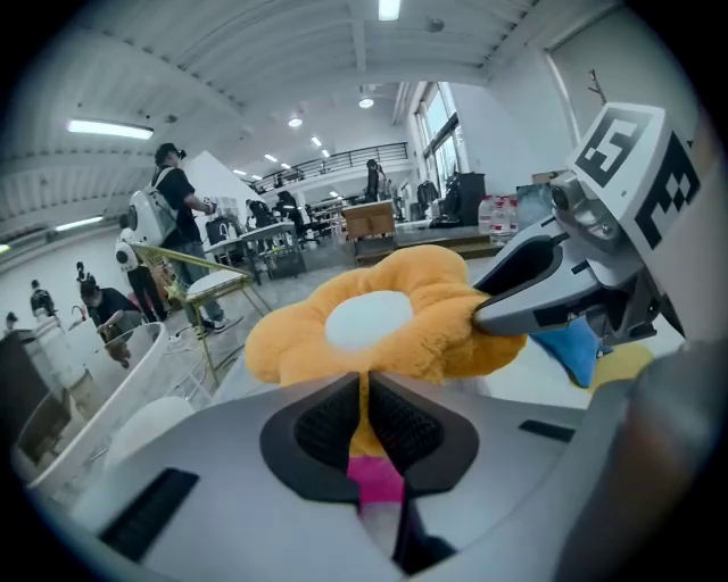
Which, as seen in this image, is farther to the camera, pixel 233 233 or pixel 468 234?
pixel 233 233

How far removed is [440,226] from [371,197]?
4.047 ft

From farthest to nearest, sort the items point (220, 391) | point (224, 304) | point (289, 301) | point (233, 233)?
point (233, 233), point (224, 304), point (289, 301), point (220, 391)

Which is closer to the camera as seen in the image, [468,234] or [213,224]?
[468,234]

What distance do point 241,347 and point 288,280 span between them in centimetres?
152.7

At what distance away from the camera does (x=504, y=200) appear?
1.673 m

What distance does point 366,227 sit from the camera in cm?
202.5

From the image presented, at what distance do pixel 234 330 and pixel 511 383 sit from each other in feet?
5.455

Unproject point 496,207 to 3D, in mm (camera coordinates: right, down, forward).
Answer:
(1651, -971, 1691)

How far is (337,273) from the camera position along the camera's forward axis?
7.231 feet

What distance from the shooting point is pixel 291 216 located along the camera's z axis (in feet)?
9.947

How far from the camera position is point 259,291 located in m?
2.127

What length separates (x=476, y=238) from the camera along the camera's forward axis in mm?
1970

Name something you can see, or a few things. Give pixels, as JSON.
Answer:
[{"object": "orange pillow", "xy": [380, 330]}]

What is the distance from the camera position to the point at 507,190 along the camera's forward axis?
204.5 centimetres

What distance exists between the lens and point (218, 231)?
8.260 ft

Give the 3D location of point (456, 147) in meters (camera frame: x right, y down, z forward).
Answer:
(2.487, -3.655, 3.450)

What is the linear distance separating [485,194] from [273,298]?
135.43 inches
